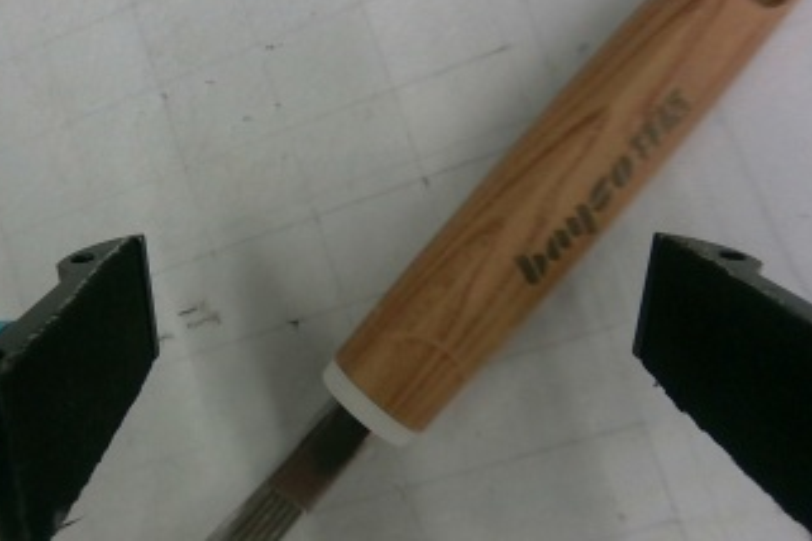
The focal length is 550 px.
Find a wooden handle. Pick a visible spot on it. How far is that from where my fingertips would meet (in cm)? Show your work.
Where the fingertips would meet: pixel (380, 268), depth ≈ 11.2 cm
Wooden handle: pixel (633, 104), depth ≈ 8.6 cm
Forward = object depth − fingertip depth = 8.6 − 11.2 = -2.6 cm
Right of the fingertips ≈ 3.8 cm
Down from the fingertips ≈ -2.7 cm
Distance = √(forward² + right² + down²) = √((-2.6)² + 3.8² + (-2.7)²) = 5.3 cm
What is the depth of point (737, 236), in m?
0.10
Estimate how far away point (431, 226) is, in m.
0.11
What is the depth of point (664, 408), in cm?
10.1
